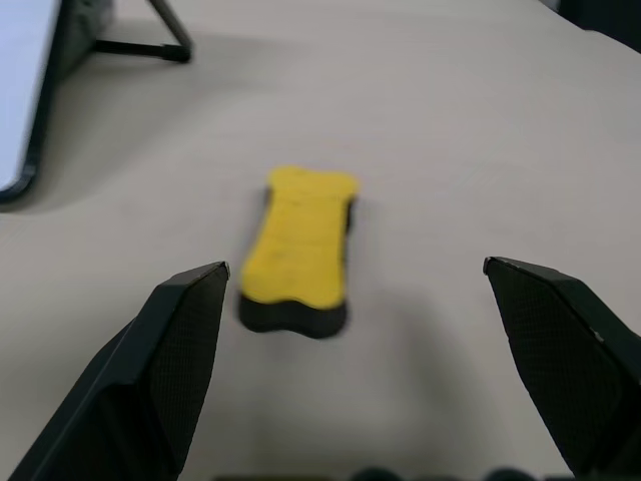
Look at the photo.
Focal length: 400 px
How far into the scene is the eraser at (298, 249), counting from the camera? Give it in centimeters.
About 13.3 cm.
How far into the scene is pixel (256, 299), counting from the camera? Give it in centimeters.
About 11.8 cm.
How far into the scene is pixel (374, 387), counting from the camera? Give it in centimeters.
About 11.7 cm.
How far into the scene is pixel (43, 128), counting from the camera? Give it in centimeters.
About 15.3 cm.
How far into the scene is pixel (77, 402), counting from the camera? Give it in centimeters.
About 5.7 cm.
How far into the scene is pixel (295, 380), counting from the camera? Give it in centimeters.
About 11.6 cm.
